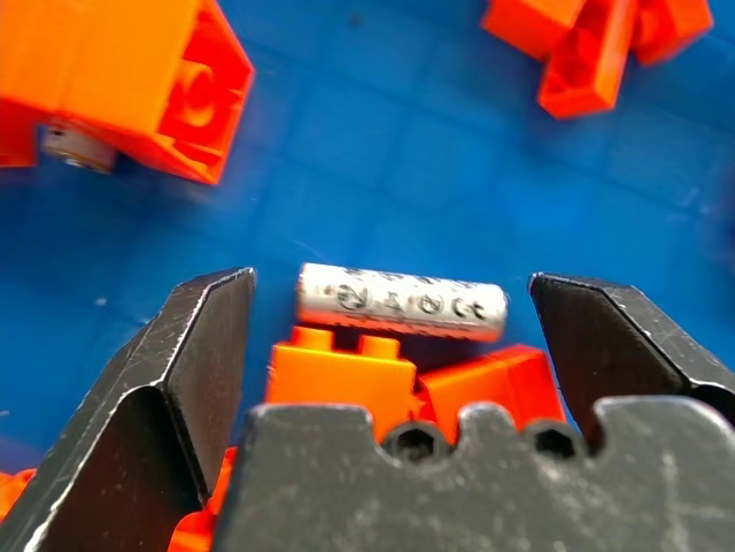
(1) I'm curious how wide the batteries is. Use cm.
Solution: 1.4
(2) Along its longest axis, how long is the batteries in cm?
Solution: 4.9
